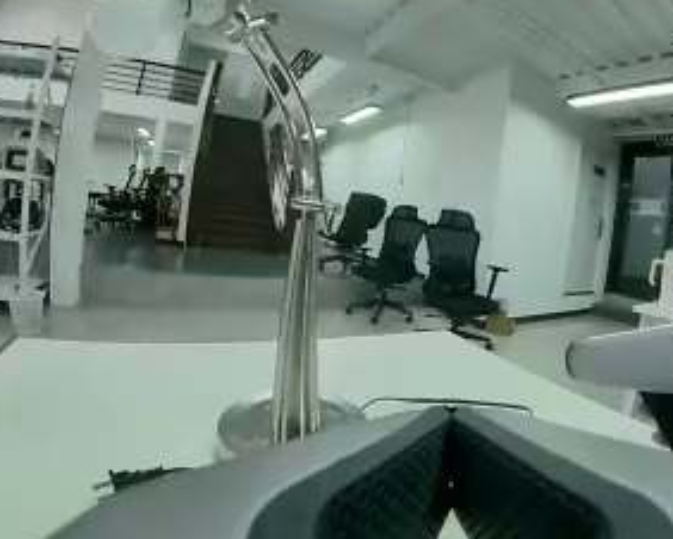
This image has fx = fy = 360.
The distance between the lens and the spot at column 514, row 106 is 306.9 centimeters.
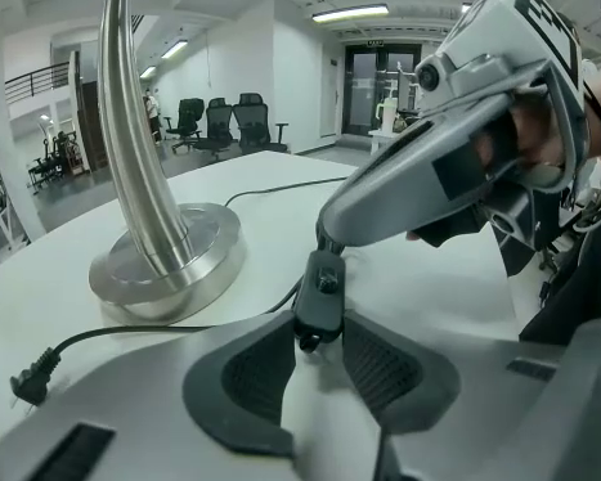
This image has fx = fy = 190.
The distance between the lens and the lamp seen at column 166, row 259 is 13.8 centimeters.
